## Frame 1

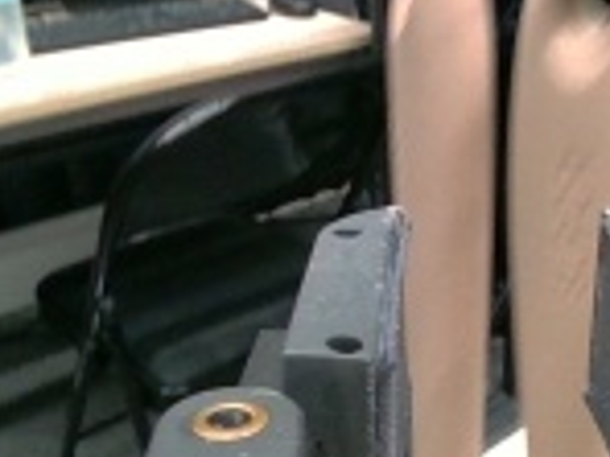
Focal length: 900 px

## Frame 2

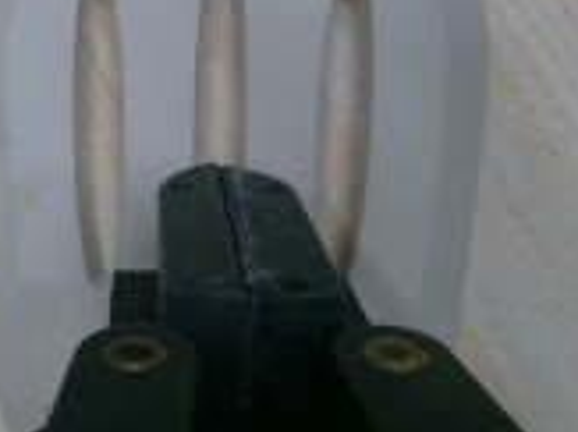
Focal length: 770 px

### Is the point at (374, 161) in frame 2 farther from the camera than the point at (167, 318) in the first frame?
No.

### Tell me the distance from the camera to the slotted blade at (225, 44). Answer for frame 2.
12 cm.

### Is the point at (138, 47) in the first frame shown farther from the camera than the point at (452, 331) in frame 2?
Yes.

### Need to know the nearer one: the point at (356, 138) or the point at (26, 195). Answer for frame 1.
The point at (356, 138).

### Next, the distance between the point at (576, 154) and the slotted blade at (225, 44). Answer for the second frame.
5 cm.

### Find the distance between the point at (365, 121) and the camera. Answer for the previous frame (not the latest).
128 cm.

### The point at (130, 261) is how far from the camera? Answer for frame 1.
143 cm.

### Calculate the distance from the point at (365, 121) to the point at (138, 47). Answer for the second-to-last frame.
37 cm.

